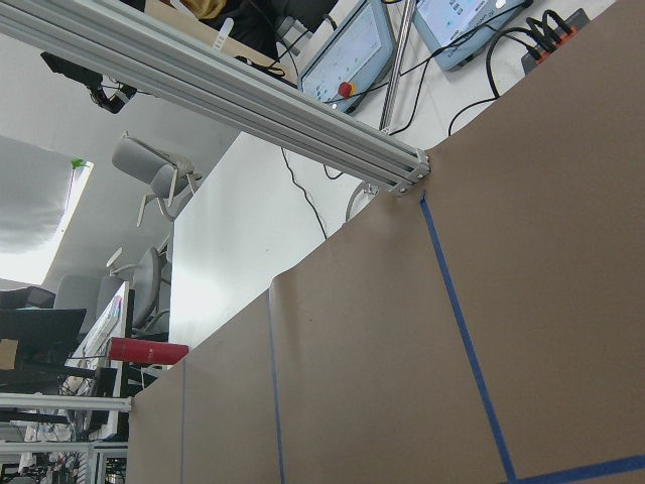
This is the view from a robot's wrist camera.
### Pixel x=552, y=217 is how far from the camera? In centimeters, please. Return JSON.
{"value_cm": 47.1}

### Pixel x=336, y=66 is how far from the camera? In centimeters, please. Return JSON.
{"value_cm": 103.6}

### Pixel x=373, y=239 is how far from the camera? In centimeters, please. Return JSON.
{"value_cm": 68.4}

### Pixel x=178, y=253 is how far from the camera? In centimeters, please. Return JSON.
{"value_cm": 167.8}

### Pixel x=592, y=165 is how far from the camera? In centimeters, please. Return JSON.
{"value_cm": 45.0}

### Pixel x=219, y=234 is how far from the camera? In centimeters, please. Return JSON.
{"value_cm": 143.0}

